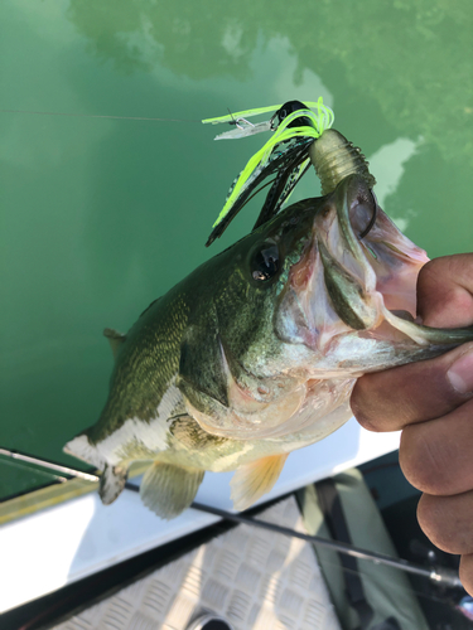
Could a parallel gripper set to 3 centimeters close around the fishing lure? True or false? -> False
Camera-to-fishing lure range? (Unit: centimetres) -> 13.6
